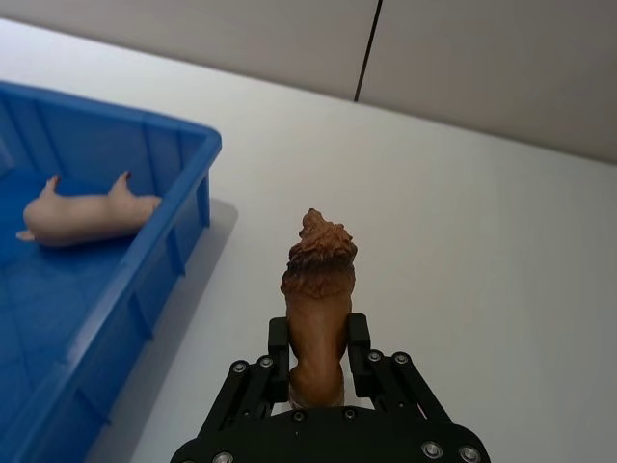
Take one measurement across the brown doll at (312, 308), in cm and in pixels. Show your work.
Real size ≈ 2.8 cm
Edges: (286, 306), (349, 312)
Size in the image = sqrt((349 - 286)^2 + (312 - 306)^2) = 63 px
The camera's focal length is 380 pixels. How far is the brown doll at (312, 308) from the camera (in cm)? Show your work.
Depth = focal length * real size / size in the image = 380 * 2.8 / 63 = 16.9 cm
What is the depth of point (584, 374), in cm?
24.5
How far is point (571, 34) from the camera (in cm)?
37.1
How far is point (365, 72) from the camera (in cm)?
44.3
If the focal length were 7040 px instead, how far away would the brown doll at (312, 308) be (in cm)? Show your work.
Depth = focal length * real size / size in the image = 7040 * 2.8 / 63 = 312.9 cm
